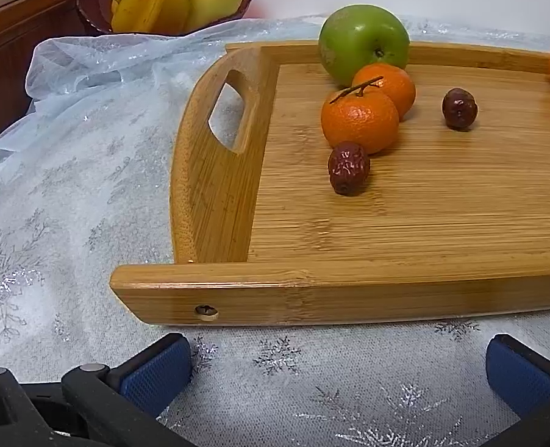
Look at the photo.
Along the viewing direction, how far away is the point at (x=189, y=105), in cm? 21.6 cm.
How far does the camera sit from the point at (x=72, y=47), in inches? 14.7 in.
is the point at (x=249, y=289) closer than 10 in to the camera Yes.
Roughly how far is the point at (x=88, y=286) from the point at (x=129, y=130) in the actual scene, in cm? 14.0 cm.
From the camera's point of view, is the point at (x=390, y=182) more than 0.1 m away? Yes.
